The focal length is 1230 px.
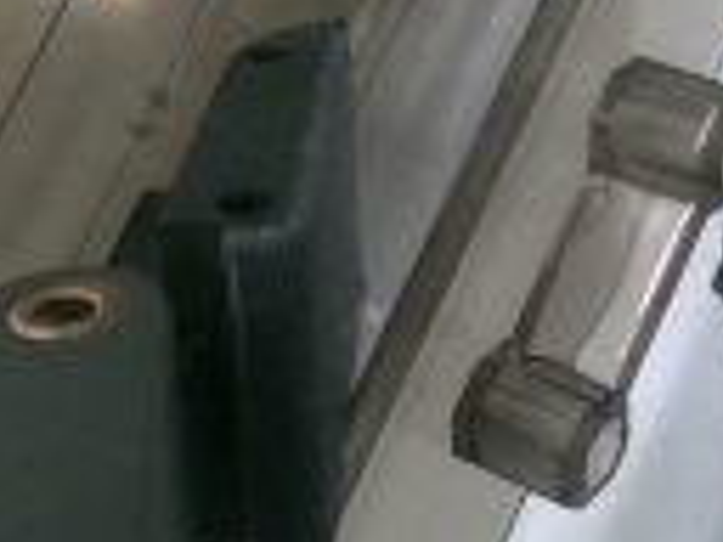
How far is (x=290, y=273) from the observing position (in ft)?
0.268

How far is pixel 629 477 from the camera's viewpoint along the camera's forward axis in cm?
14.3

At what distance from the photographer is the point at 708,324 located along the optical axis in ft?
0.466

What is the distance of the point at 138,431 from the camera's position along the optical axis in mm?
69

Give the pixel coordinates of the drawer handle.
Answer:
(607,279)

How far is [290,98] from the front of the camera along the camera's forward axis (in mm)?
98

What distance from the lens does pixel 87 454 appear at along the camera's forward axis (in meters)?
0.068
